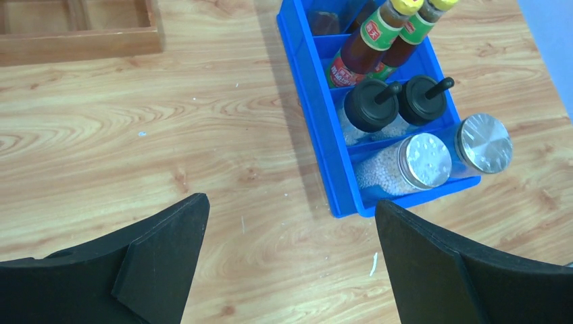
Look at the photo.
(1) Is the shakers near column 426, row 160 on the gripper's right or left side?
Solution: right
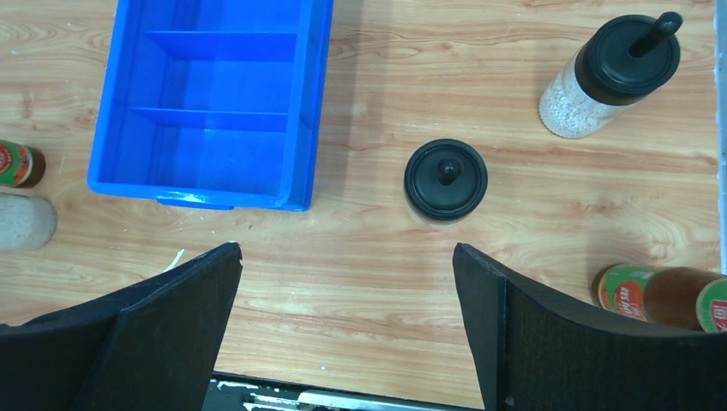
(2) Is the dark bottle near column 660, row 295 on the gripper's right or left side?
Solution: right
